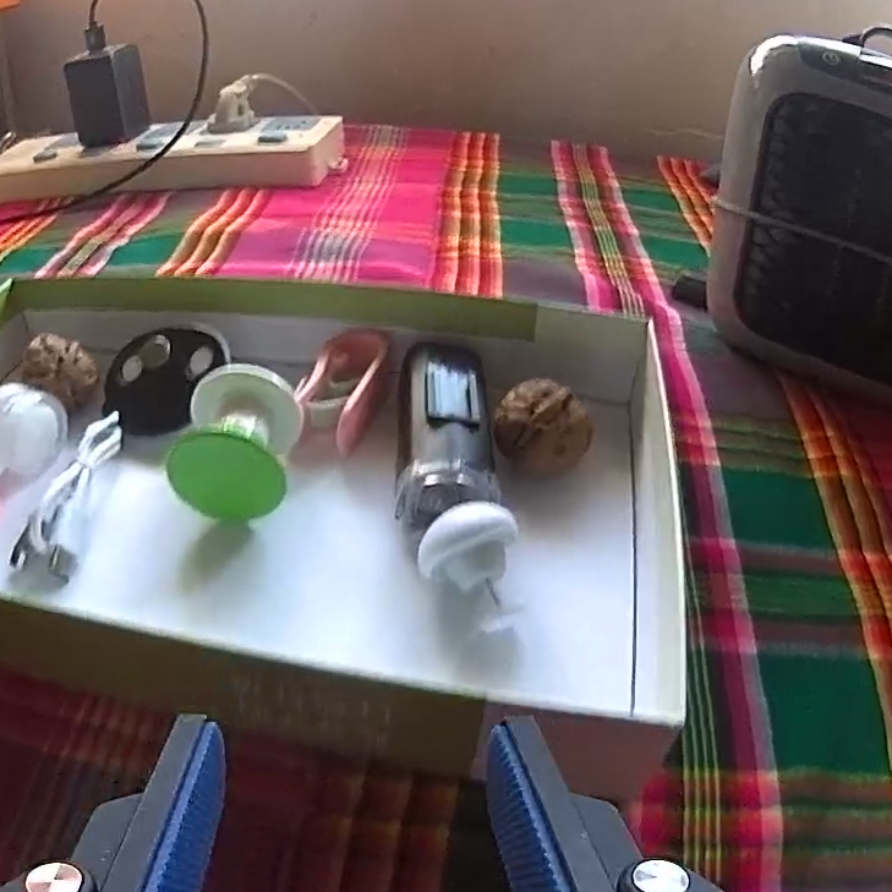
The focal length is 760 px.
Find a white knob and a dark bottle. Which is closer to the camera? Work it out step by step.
White knob: at (469, 538), depth ≈ 18.1 cm
Dark bottle: at (449, 436), depth ≈ 20.4 cm
Compare the depths: 18.1 < 20.4
Closer to the camera: white knob
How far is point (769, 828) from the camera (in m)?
0.14
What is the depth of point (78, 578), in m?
0.20
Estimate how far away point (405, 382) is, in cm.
23.1
